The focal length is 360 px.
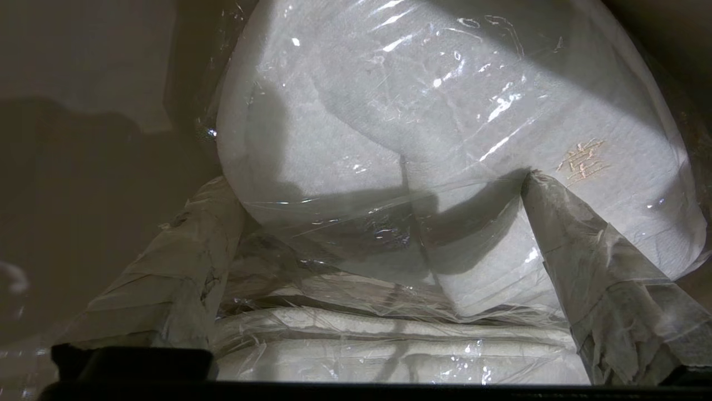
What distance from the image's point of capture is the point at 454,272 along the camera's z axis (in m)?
0.134

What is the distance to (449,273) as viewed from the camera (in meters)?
0.134

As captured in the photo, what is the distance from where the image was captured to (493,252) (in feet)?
0.434

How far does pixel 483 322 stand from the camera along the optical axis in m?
0.166

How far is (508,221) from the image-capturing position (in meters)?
0.127

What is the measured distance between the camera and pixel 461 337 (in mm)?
165

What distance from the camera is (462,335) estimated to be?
0.544 ft
